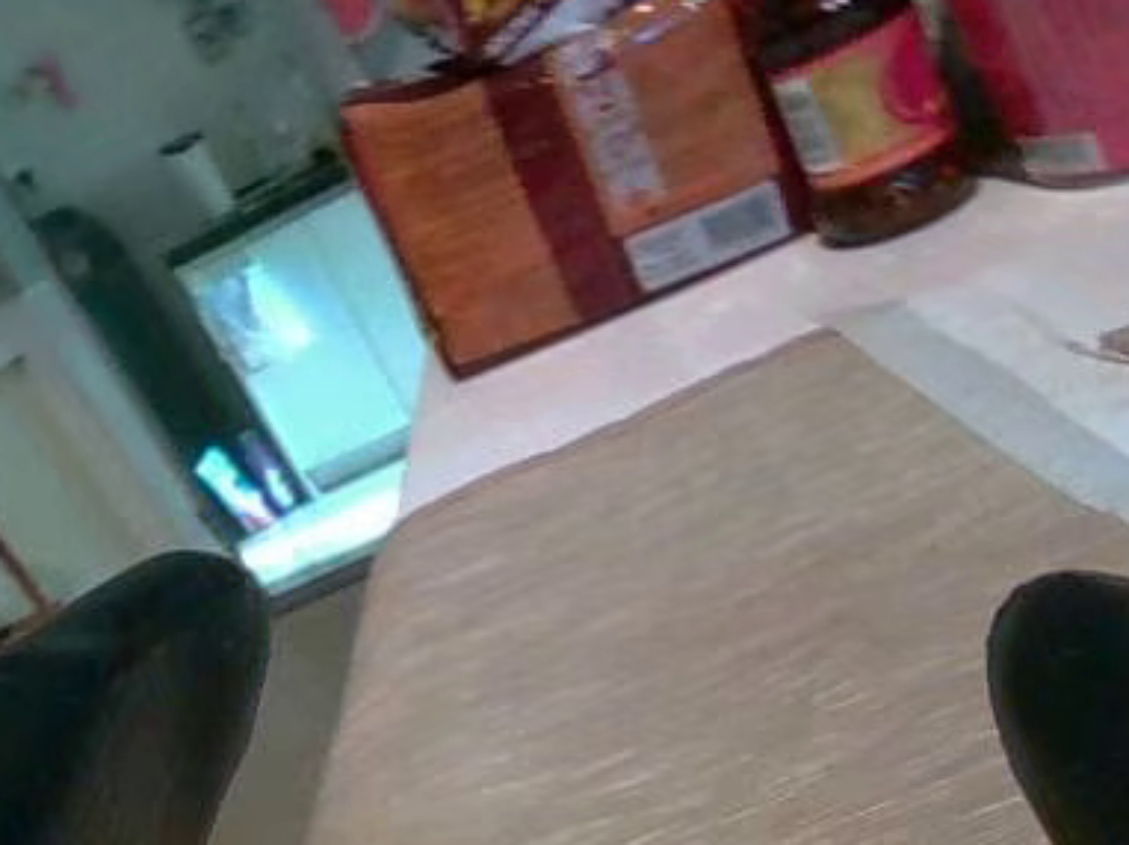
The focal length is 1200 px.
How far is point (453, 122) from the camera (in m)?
0.469
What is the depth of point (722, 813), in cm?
20.7
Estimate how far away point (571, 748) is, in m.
0.245
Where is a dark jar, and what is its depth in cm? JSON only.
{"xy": [829, 13], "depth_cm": 40.7}
